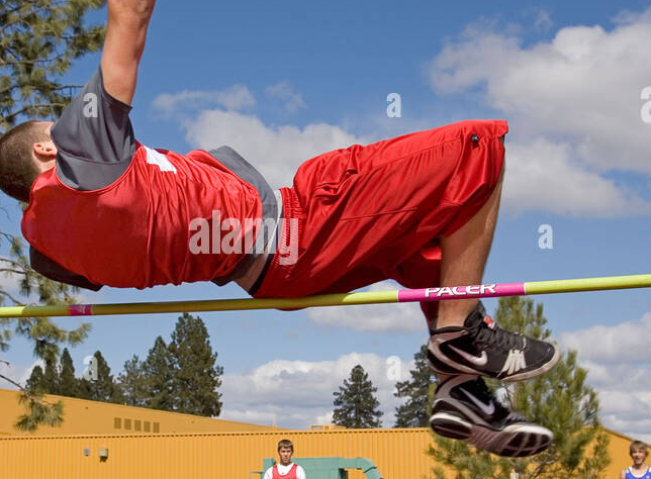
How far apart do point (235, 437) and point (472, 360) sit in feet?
83.2

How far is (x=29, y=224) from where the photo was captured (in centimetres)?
296

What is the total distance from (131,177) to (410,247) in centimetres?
88

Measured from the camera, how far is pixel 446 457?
61.5 feet

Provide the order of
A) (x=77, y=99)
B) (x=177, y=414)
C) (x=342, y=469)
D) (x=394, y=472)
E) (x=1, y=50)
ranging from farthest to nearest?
(x=177, y=414), (x=394, y=472), (x=342, y=469), (x=1, y=50), (x=77, y=99)

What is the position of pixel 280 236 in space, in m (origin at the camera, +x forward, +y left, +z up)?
(3.03, 0.13, 0.01)

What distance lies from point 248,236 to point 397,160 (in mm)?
464

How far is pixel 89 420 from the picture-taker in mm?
37412

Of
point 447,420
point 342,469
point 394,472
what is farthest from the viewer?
point 394,472

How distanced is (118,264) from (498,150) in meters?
1.11

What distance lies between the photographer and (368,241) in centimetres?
306

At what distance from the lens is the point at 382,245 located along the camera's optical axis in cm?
308

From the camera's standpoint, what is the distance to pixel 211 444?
92.3ft

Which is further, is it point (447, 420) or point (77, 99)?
point (447, 420)

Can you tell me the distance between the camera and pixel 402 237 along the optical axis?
10.2 ft

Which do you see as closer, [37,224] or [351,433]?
[37,224]

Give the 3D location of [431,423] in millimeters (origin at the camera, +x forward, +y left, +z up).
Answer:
(3285, -322, -565)

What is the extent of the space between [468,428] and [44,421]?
1481 cm

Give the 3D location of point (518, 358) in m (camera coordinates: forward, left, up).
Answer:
(3.21, -0.57, -0.35)

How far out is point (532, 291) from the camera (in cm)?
362

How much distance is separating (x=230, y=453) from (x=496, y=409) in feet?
83.0

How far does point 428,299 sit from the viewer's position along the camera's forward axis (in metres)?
3.25

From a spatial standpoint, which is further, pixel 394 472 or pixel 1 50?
pixel 394 472
